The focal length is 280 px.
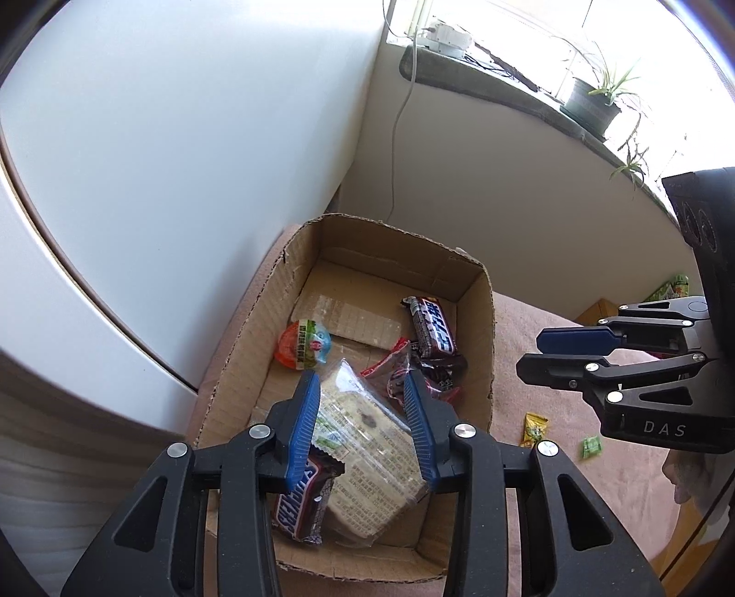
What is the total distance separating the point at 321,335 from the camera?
0.226m

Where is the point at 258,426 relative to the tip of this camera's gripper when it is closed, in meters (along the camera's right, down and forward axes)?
(-0.033, 0.003, -0.050)

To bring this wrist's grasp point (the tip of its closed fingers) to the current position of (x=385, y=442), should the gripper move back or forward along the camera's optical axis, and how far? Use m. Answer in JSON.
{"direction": "forward", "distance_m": 0.039}

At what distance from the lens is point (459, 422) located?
0.082m

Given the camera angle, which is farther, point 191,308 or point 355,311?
point 355,311

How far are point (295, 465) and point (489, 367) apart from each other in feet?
0.551

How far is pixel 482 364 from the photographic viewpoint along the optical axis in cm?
20.4

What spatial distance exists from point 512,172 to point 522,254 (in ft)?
0.840

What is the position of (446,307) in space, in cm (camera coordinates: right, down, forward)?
(8.8, 0.0, 28.4)

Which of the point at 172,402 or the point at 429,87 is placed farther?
the point at 429,87

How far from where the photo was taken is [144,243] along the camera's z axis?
10.7 centimetres

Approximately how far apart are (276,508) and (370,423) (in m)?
0.083

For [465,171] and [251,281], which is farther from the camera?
[465,171]

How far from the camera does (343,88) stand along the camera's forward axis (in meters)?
0.321

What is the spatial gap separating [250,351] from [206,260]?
0.236 ft

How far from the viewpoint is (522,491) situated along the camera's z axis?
2.40 inches

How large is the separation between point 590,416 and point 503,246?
21.22 inches

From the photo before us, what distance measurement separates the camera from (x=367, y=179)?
63.5 cm

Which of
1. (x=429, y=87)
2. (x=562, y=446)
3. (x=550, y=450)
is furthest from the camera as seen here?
(x=429, y=87)

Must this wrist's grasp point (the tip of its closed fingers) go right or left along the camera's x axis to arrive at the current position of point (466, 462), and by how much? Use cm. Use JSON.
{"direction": "right", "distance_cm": 3.0}

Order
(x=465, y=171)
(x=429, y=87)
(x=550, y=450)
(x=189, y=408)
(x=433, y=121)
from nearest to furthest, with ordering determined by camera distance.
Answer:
(x=550, y=450), (x=189, y=408), (x=429, y=87), (x=433, y=121), (x=465, y=171)

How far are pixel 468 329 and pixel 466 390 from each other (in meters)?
0.060

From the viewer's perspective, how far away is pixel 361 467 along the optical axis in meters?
0.154

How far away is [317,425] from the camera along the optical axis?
16.1 centimetres

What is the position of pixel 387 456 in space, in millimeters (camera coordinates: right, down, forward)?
(17, 96, 164)

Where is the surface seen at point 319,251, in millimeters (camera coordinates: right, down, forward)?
(-43, -57, 280)

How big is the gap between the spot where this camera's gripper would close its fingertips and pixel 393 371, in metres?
0.084
